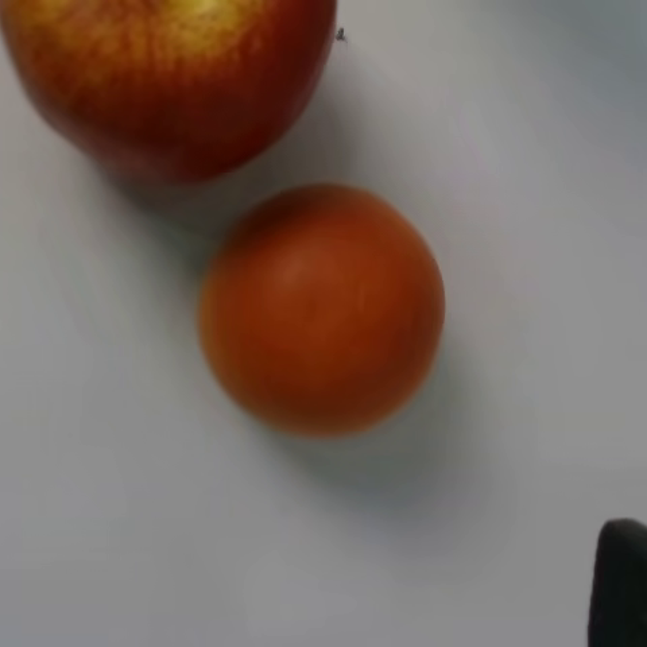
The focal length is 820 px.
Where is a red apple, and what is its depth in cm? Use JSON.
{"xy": [174, 90], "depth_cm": 17.2}
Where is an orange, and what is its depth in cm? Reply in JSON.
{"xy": [324, 299], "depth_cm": 19.5}
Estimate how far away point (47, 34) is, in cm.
17.4
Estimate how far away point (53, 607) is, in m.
0.24
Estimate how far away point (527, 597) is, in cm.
26.7
